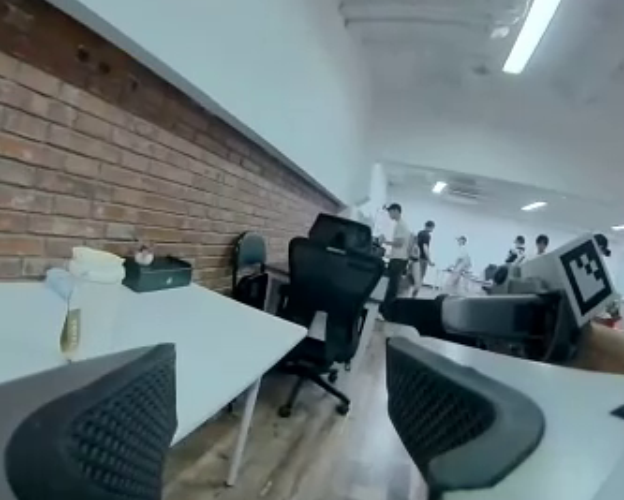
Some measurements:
Checking: how far is the bottle seen at 70,319 from my camera right now?
=> ~0.3 meters
I want to know how far the bottle seen at 70,319 is from pixel 59,188.
=> ~0.5 meters
Answer this for the image: pixel 328,161 closer to the camera than pixel 59,188?
=> no
What's the range from the camera to pixel 375,102?
=> ~3.2 meters
Please tell me the depth of pixel 458,79 as seen from the camera.
=> ~2.8 meters
I want to know how far pixel 248,319 is from the camera.
=> ~0.8 meters
